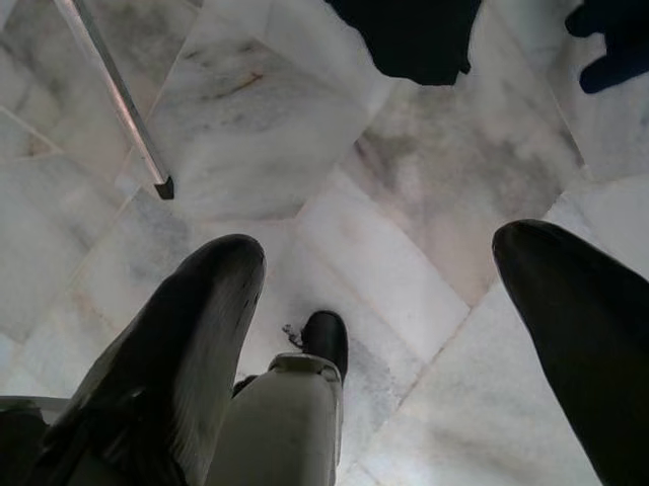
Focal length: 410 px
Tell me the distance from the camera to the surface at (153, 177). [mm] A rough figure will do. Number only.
645
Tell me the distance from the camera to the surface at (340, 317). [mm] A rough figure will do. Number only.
654
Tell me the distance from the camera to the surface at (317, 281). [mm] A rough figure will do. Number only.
656
